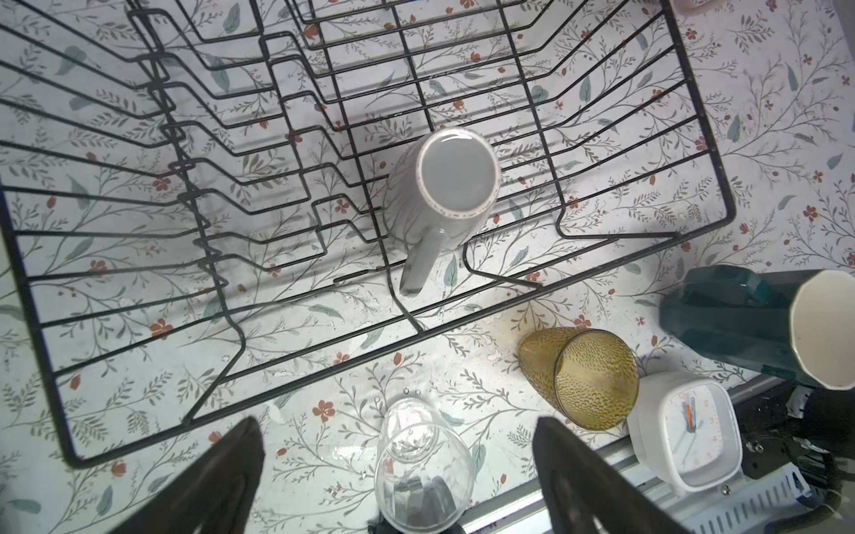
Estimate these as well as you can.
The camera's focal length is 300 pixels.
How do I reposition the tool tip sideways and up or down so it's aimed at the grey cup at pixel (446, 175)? 0.024m right and 0.052m up
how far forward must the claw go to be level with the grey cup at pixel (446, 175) about 0.118m
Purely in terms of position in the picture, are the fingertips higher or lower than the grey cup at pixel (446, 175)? lower
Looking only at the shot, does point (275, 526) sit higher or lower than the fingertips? lower
